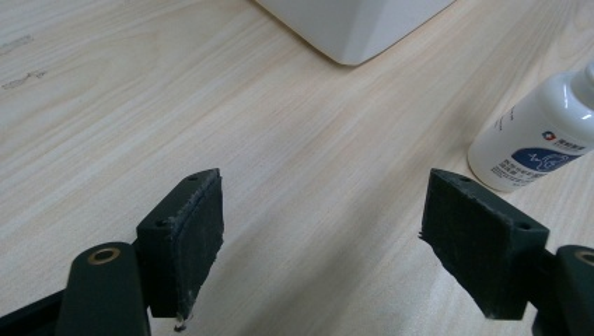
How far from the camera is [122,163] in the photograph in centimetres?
13.3

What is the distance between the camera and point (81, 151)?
0.437 feet

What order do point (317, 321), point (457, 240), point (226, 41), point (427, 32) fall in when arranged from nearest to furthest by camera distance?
point (457, 240)
point (317, 321)
point (226, 41)
point (427, 32)

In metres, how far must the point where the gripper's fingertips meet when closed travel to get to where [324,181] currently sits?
0.027

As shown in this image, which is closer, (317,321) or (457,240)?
(457,240)

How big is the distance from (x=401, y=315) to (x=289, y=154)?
0.082 m

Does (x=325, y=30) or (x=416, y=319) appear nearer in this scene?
(x=416, y=319)

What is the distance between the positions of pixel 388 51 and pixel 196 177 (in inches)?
5.87

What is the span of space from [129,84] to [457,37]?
0.665 ft

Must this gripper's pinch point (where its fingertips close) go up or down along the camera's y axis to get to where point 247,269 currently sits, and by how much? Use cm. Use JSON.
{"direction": "down", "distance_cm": 3.2}

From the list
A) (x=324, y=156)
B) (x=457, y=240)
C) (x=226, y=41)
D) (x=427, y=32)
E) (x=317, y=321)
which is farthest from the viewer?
(x=427, y=32)

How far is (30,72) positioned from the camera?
5.88 inches

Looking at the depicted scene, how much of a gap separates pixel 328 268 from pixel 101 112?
126 mm

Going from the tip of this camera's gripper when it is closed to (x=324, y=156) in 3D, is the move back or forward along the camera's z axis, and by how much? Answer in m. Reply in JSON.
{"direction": "forward", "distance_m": 0.033}

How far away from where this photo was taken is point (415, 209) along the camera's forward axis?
0.456 feet

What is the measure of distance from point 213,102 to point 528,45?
214 millimetres

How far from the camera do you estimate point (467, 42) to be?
0.654 feet

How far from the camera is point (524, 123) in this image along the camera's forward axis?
0.119m

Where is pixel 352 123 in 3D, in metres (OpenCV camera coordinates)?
(0.028, -0.023, 0.157)

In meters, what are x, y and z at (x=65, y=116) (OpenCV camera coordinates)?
(-0.108, -0.024, 0.140)

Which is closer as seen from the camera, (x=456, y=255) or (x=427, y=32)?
(x=456, y=255)

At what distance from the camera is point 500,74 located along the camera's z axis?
189mm

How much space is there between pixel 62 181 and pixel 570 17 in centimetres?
34.3

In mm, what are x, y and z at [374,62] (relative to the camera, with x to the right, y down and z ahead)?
(46, -63, 180)

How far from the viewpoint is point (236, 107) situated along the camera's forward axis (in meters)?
0.154

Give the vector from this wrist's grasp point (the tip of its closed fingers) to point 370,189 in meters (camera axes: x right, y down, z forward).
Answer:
(0.024, 0.002, 0.027)

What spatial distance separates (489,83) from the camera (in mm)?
184
